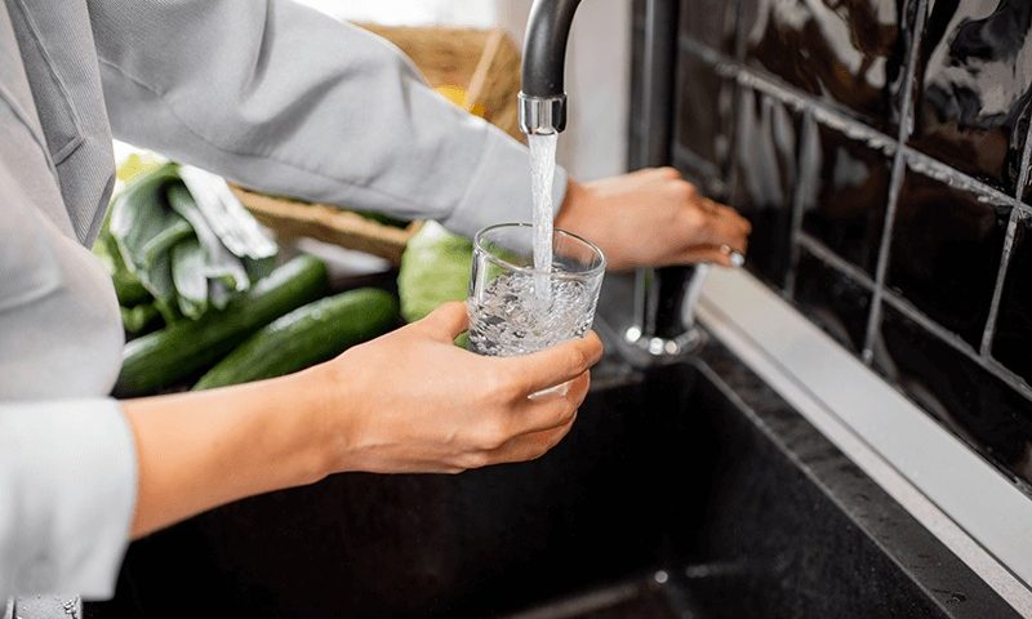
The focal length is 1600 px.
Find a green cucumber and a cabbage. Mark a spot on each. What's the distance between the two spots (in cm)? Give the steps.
Green cucumber: at (218, 330), depth ≈ 136.1 cm
Cabbage: at (434, 271), depth ≈ 137.3 cm
Offset across the image ≈ 19.0 cm
Depth offset = 137.3 - 136.1 = 1.2 cm
Total distance = sqrt(offset across the image^2 + depth offset^2) = sqrt(19.0^2 + 1.2^2) = 19.0 cm
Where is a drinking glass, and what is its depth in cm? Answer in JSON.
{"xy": [530, 290], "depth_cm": 107.1}
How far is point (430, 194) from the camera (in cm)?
121.1
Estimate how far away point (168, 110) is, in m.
1.149
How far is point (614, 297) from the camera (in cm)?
147.8
